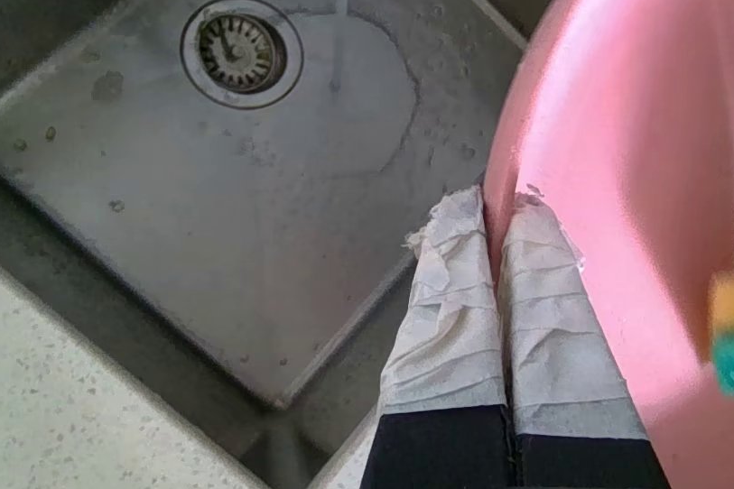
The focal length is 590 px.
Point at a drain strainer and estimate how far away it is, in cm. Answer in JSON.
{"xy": [241, 48], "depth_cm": 59.8}
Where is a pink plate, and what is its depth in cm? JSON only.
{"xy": [702, 147], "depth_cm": 21.8}
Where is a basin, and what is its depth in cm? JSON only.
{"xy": [197, 192], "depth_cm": 56.3}
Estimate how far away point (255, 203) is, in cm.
57.6
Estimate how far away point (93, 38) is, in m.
0.557
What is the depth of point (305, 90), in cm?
60.7
